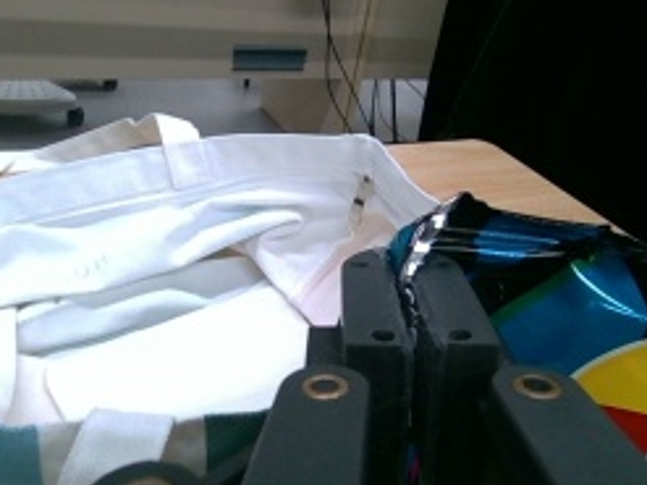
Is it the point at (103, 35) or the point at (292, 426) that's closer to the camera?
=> the point at (292, 426)
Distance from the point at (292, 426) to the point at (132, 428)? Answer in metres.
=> 0.11 m
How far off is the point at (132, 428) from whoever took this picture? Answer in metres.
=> 0.16 m
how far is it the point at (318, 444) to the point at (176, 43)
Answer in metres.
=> 1.51 m
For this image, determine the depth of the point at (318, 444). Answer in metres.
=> 0.06 m
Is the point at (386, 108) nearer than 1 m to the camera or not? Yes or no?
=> no
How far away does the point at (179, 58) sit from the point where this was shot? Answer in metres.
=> 1.46 m
